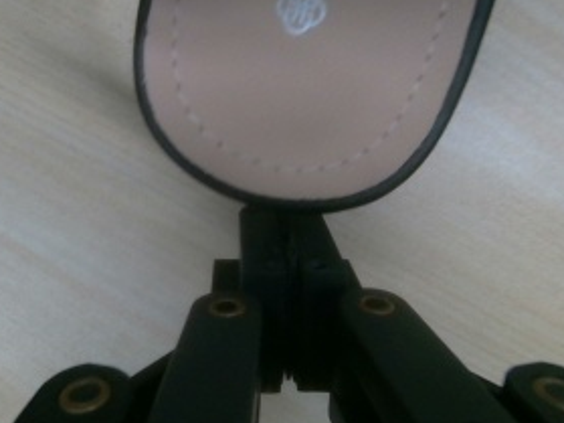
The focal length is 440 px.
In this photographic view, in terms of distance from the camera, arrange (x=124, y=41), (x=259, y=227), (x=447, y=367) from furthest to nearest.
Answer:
1. (x=124, y=41)
2. (x=259, y=227)
3. (x=447, y=367)

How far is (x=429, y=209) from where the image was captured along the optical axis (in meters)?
0.124

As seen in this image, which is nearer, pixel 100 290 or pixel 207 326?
pixel 207 326

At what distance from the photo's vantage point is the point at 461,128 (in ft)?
0.399

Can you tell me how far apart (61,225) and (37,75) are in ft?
0.139

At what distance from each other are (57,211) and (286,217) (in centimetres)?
6.9

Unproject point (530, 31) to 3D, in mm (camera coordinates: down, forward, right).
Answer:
(-47, 120, 64)

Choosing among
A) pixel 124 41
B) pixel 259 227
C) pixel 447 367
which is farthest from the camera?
pixel 124 41

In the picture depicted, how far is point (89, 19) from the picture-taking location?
11.4 cm

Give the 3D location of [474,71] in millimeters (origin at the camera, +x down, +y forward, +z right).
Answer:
(-37, 120, 50)

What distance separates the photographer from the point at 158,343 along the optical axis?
124mm

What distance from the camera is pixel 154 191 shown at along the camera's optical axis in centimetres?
12.0

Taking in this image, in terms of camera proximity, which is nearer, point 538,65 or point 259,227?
point 259,227

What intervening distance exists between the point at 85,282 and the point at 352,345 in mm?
86

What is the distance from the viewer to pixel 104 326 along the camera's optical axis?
0.123 metres

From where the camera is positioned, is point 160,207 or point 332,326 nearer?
point 332,326

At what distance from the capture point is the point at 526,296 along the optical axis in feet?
0.417

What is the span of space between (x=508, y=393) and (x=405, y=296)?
6.7cm

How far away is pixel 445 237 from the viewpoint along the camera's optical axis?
0.125 metres

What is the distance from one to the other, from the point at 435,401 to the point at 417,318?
0.057 feet

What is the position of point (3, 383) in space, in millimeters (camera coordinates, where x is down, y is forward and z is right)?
(51, 123, -83)

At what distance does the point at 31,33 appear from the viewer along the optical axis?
114 millimetres

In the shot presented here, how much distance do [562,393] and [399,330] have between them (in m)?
0.020
